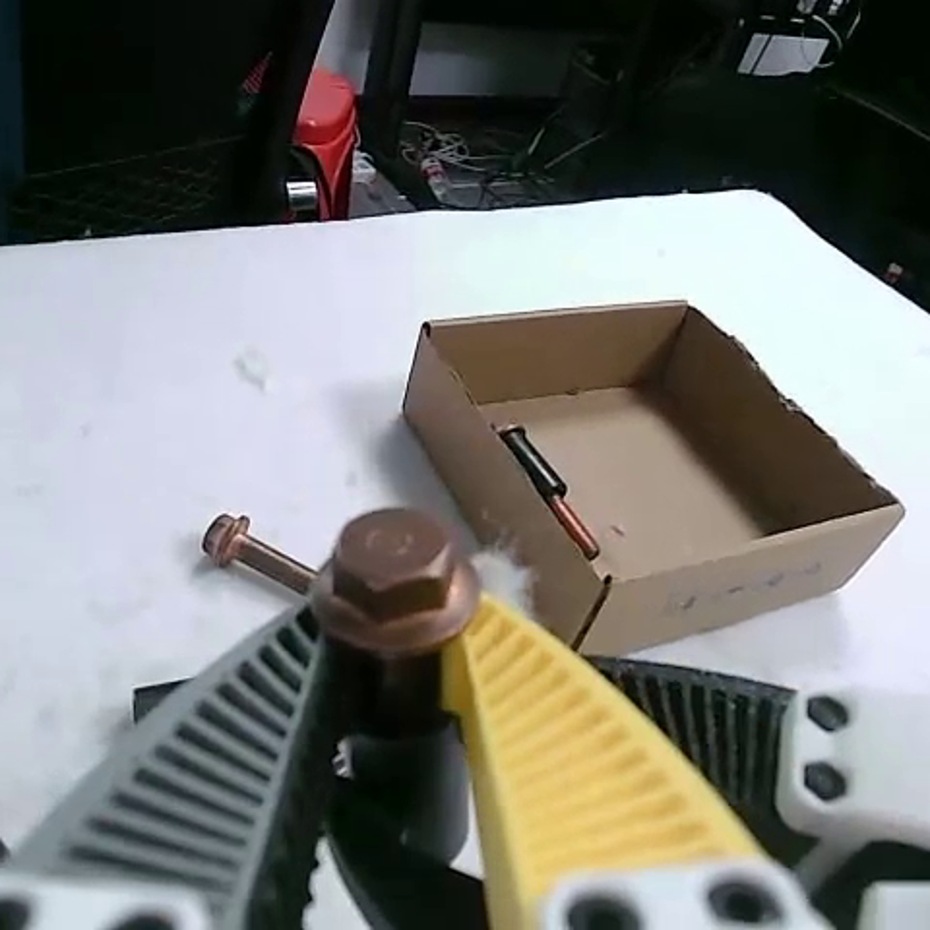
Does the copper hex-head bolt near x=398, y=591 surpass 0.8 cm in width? yes
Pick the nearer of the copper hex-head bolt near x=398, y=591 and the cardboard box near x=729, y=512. copper hex-head bolt
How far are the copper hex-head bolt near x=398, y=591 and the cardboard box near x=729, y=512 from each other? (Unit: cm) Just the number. 31
